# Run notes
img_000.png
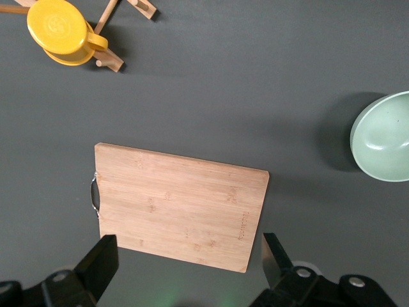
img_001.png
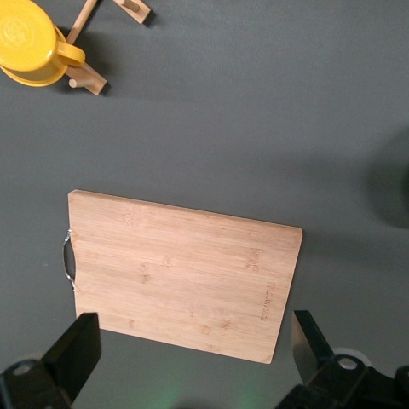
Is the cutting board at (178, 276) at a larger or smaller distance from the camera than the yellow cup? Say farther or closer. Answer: farther
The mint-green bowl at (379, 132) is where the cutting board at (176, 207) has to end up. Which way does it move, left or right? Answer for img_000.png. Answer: right
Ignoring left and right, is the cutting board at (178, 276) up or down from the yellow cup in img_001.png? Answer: down
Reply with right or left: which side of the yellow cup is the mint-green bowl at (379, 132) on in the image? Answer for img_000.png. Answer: right
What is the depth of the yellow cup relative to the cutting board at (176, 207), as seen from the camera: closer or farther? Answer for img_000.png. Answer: closer
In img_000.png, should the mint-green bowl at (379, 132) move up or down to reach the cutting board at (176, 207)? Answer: down
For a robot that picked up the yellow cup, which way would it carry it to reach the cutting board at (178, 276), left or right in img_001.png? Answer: right
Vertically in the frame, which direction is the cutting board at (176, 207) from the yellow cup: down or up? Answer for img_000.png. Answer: down
